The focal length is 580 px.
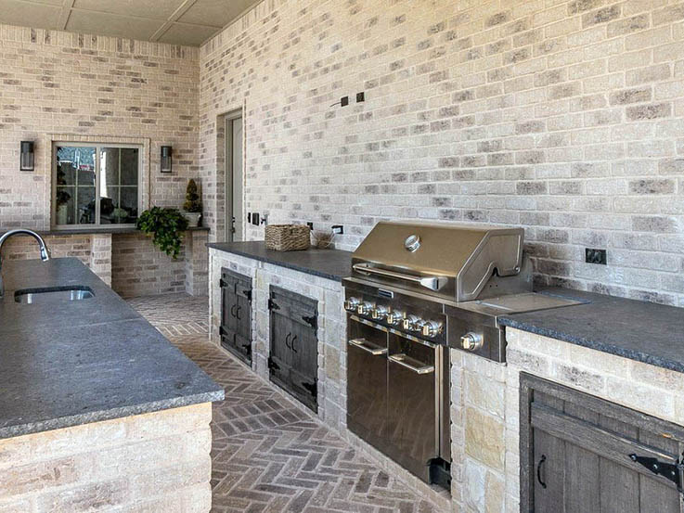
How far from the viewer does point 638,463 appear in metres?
1.83

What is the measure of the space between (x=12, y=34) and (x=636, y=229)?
762cm

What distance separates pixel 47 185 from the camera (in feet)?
24.9

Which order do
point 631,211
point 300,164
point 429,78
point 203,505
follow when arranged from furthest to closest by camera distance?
point 300,164, point 429,78, point 631,211, point 203,505

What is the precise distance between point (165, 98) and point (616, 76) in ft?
22.4

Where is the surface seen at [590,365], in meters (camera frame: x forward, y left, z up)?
(1.98, -0.84, -0.37)

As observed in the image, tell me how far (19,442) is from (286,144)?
15.6ft

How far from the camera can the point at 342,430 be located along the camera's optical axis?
139 inches

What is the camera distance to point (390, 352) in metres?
2.93

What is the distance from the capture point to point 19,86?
288 inches

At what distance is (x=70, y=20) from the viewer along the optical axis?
7.07 m

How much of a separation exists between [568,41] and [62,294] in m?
2.98

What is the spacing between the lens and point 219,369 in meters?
4.92

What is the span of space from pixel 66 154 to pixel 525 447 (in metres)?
7.40

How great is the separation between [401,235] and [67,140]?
618 cm

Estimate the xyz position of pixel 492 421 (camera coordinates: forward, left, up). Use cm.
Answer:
(238, -61, -67)

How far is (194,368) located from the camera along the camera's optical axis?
1.71 metres

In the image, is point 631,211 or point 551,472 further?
point 631,211

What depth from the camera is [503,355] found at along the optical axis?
231 cm

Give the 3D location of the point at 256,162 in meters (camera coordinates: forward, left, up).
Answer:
(6.52, 0.96, 1.05)

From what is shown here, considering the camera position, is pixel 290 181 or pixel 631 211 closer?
pixel 631 211

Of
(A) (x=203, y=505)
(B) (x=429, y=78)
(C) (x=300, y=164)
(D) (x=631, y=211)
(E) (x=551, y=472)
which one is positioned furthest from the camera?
(C) (x=300, y=164)

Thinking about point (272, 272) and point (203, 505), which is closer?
point (203, 505)
